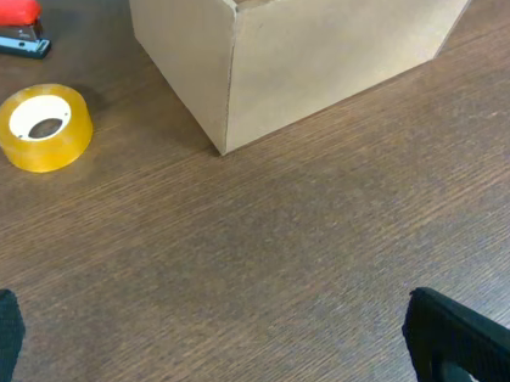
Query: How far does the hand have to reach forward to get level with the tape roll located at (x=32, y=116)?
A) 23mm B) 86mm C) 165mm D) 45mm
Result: C
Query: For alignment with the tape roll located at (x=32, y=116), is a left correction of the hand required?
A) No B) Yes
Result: B
